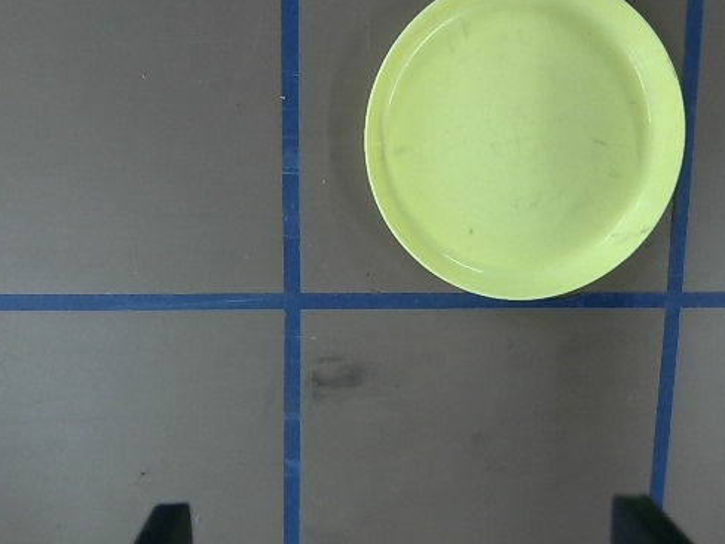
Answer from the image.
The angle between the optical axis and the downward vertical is 11°.
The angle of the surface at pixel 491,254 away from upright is 83°.
